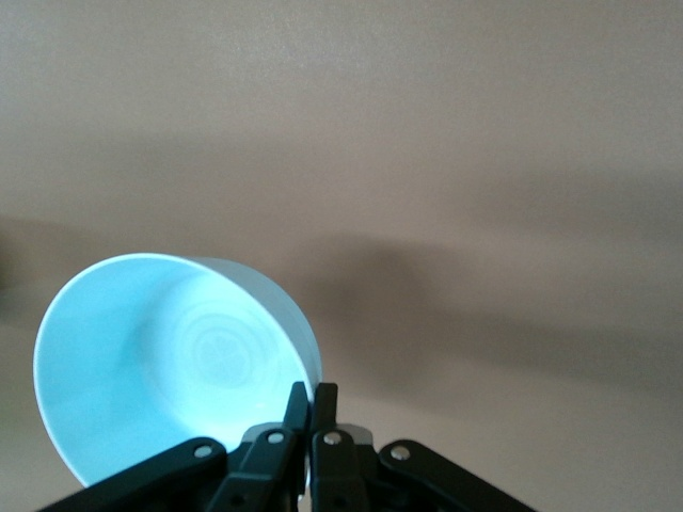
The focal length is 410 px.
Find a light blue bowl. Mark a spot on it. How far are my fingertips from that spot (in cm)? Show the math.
Where the fingertips would meet: pixel (317, 407), depth: about 16.4 cm
Light blue bowl: pixel (162, 351), depth: about 19.4 cm
Forward = object depth - fingertip depth = 19.4 - 16.4 = 3.0 cm
Right of the fingertips: about -7.5 cm
Down from the fingertips: about -1.5 cm
Straight-line distance = sqrt(forward^2 + right^2 + down^2) = sqrt(3.0^2 + (-7.5)^2 + (-1.5)^2) = 8.2 cm
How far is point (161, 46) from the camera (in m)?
0.27
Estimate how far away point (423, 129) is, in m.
0.24
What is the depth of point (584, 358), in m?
0.25
